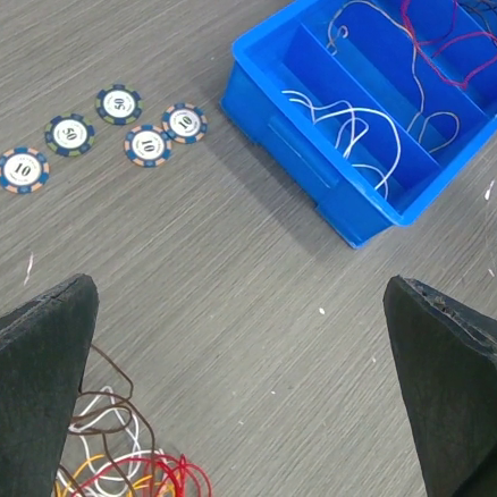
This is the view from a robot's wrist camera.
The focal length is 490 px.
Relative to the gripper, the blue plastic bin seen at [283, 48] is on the right.
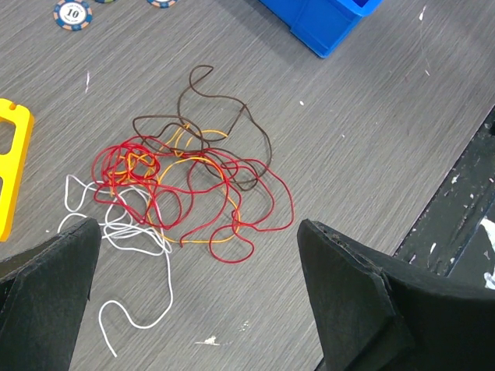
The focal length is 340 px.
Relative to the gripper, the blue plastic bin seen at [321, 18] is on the right.
